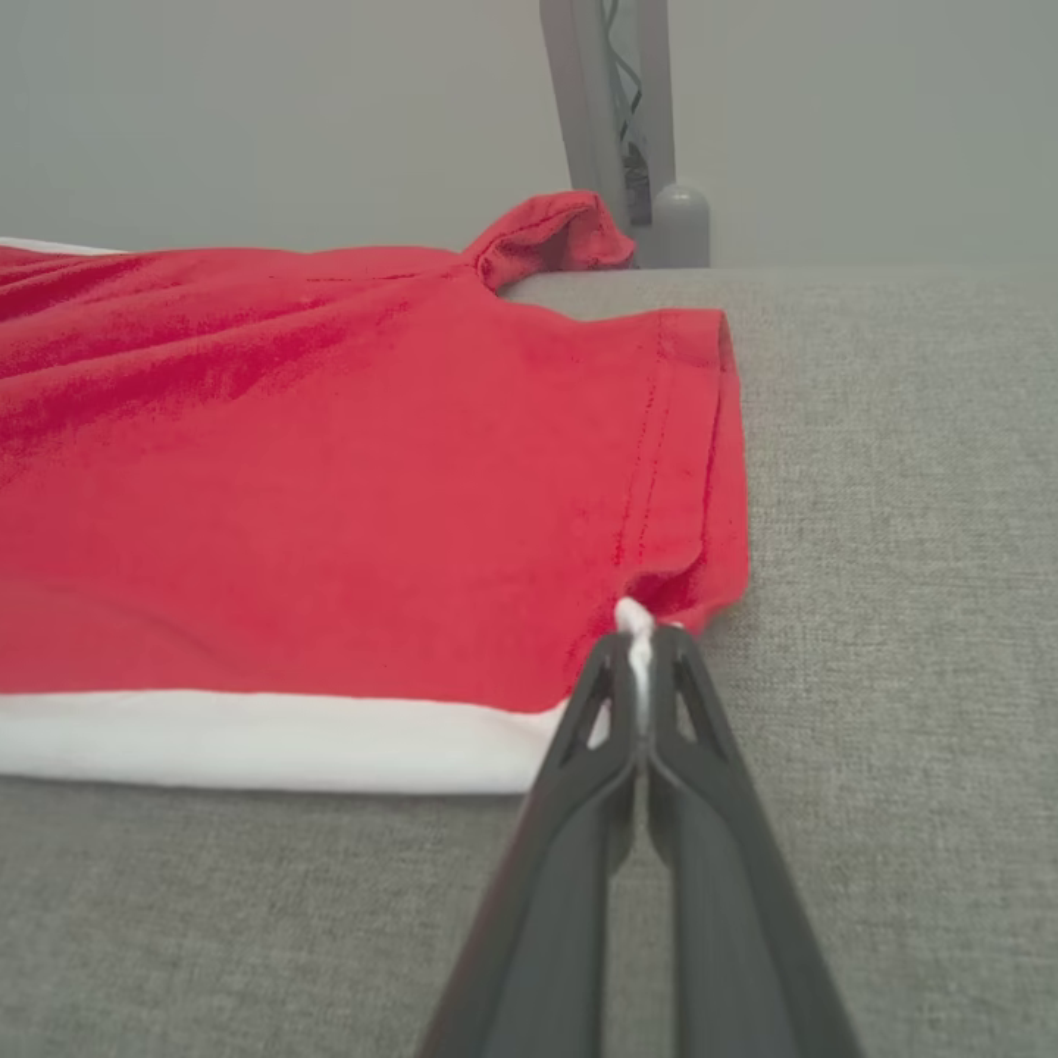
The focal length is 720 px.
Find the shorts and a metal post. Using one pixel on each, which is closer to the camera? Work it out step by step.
Shorts: at (281, 470), depth ≈ 18.0 cm
Metal post: at (600, 118), depth ≈ 43.8 cm
Depths: 18.0 < 43.8
Answer: shorts
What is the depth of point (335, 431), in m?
0.19
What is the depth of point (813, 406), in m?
0.19
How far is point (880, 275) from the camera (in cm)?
22.2
